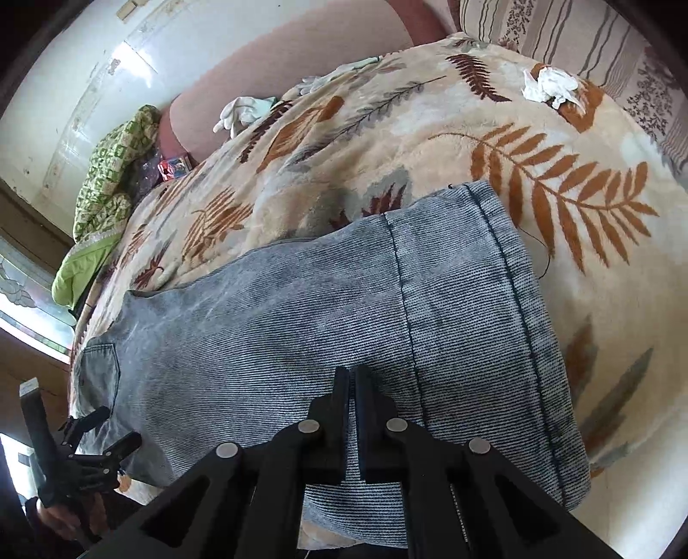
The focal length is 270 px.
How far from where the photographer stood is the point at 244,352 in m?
0.145

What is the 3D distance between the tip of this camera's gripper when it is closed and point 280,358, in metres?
0.038

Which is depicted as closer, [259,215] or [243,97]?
[259,215]

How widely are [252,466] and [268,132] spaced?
446 millimetres

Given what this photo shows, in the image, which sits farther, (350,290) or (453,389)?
(350,290)

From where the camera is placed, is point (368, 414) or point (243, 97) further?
point (243, 97)

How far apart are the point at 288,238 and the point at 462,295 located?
4.88 inches

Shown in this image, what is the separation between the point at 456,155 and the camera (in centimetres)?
16.5

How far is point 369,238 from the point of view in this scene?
0.470ft

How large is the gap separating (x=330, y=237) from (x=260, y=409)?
10.7cm

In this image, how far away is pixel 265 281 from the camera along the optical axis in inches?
6.32

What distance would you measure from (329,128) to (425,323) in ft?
0.933

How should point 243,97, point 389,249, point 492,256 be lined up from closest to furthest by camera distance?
point 492,256 < point 389,249 < point 243,97

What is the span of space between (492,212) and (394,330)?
0.079 metres

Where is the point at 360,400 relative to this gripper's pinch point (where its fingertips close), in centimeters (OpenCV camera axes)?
(0.3, -0.2, -3.9)

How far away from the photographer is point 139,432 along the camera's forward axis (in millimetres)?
169

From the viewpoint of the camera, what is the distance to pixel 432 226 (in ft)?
0.426

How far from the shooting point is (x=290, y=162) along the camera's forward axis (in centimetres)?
22.5

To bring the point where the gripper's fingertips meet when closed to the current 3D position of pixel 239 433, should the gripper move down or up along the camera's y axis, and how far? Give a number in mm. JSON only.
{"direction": "down", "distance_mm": 39}

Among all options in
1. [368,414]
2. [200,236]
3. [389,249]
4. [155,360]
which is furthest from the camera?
[200,236]

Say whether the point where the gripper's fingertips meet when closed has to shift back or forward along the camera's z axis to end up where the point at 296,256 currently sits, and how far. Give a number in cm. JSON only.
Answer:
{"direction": "forward", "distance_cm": 2.7}

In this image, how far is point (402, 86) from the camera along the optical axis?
0.859 ft

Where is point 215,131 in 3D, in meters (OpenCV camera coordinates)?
(-0.326, -0.421, 0.485)

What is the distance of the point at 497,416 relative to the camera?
86mm

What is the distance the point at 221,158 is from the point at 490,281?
49.3 cm

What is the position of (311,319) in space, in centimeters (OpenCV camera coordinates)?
(-2.0, 0.8, 13.8)

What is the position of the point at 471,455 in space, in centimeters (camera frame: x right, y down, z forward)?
(3.5, 4.3, 6.0)
